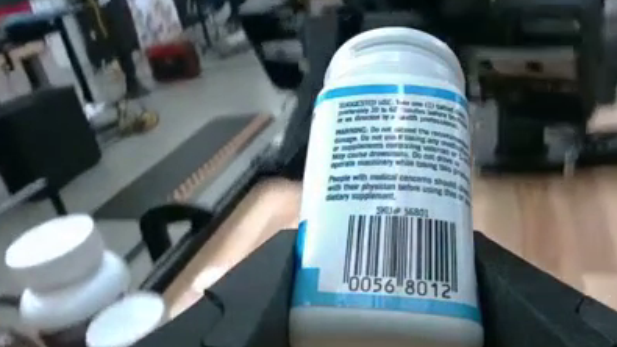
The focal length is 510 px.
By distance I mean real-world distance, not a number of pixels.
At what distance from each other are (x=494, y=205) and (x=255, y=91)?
3.818 metres

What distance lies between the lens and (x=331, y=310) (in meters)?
0.081

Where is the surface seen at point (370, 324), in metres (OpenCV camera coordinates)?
(0.010, 0.024, 0.079)

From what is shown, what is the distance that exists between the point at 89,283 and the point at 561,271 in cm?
37.1

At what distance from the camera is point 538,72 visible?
0.196m

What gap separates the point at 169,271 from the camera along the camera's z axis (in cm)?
55.4

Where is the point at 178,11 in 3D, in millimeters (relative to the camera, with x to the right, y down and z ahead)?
(-1349, -1692, 5349)

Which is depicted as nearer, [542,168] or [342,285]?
[342,285]

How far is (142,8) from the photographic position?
516.6 centimetres

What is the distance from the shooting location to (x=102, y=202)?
287.8 centimetres

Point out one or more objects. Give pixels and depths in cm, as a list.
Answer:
- white bottle (392, 178): 9.0 cm

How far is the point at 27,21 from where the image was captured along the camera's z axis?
3.678 meters

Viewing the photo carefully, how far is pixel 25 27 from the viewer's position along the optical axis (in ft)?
12.017

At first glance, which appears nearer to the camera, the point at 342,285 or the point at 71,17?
the point at 342,285

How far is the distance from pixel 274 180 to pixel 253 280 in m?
0.645

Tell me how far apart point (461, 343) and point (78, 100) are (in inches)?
138.55

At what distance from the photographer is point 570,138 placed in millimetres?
585
